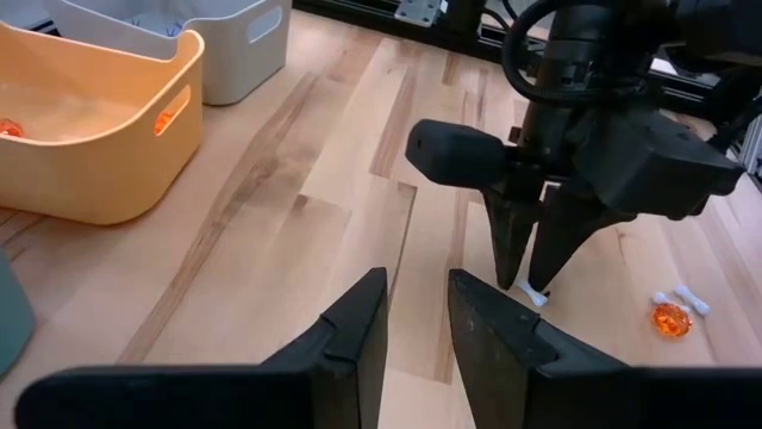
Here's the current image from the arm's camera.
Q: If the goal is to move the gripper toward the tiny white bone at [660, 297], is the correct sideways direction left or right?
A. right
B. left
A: A.
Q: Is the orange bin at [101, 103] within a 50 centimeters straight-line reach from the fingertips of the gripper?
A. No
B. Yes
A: B.
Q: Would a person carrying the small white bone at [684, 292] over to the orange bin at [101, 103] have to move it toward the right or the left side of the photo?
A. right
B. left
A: B.
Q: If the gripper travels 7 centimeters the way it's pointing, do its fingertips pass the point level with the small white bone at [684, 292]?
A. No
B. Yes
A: A.
